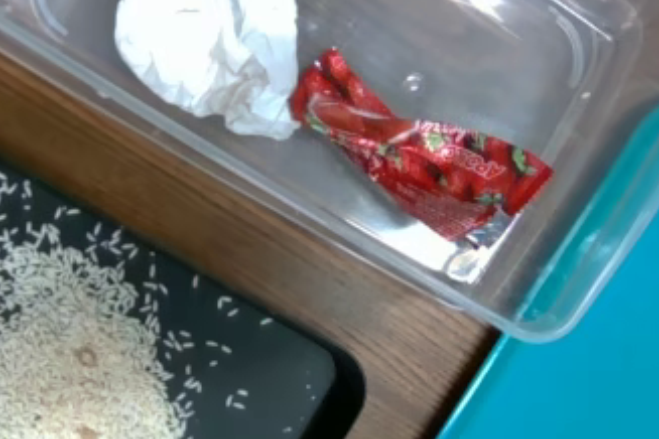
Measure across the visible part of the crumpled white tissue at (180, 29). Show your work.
Real size ≈ 8.5 cm
Endpoints: (115, 31), (296, 28)
Size in pixels = sqrt((296 - 115)^2 + (31 - 28)^2) = 181 px
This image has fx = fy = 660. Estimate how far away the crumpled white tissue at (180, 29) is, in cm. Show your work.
Distance = focal length * real size / size in pixels = 660 * 8.5 / 181 = 31.0 cm
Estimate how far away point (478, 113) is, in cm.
35.5
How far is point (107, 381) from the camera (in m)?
0.35
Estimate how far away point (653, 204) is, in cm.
26.0
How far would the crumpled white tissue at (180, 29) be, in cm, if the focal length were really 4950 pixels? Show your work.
Distance = focal length * real size / size in pixels = 4950 * 8.5 / 181 = 232.5 cm
